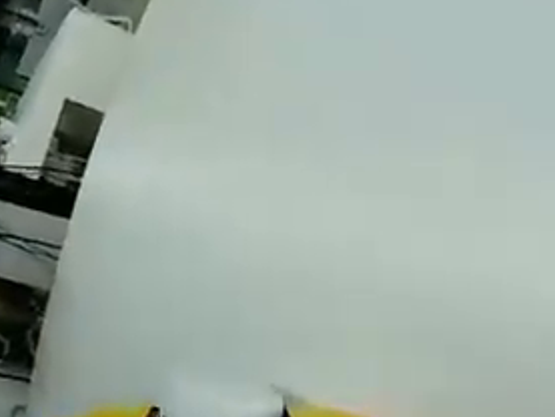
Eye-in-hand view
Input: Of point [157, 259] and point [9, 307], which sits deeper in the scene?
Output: Point [9, 307]
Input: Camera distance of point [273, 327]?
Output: 15.2 cm
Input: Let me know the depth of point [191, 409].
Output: 9.9 cm
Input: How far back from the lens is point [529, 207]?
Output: 9.5 cm
